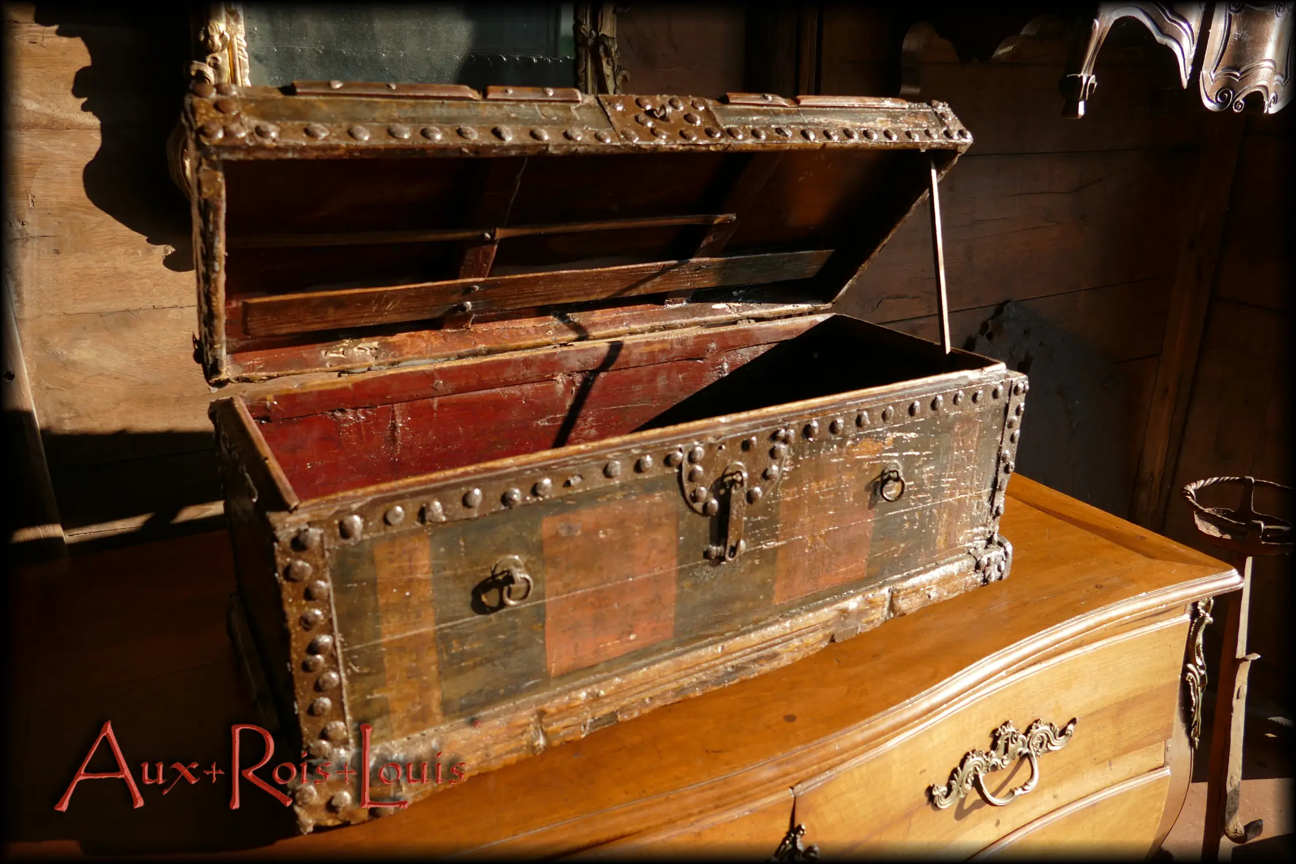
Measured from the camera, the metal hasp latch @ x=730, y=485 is 1066 mm away.
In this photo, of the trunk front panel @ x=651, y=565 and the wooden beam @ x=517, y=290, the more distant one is the wooden beam.
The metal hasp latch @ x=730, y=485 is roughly 98 mm across.
